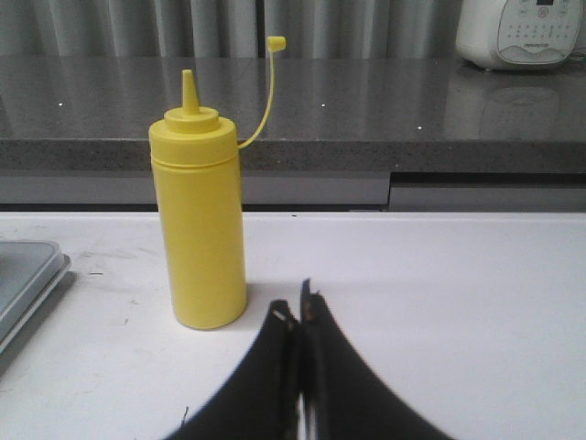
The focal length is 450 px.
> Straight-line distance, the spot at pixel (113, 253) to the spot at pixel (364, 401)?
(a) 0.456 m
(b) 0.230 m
(a) 0.456 m
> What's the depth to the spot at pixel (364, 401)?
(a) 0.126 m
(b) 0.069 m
(b) 0.069 m
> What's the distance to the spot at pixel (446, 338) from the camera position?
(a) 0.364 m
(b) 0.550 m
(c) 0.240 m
(a) 0.364 m
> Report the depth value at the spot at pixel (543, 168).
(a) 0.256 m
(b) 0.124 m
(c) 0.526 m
(c) 0.526 m
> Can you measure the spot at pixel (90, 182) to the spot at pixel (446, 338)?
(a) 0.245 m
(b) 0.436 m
(b) 0.436 m
